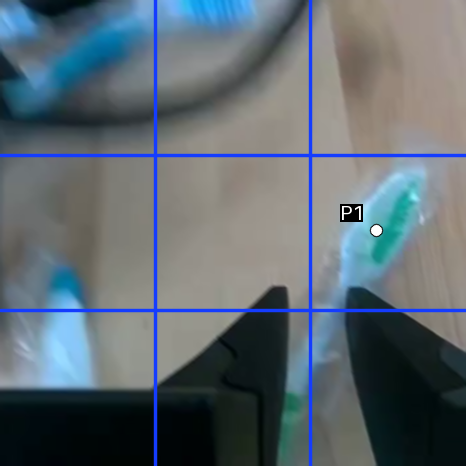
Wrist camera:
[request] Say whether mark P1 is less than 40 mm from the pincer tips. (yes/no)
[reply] yes
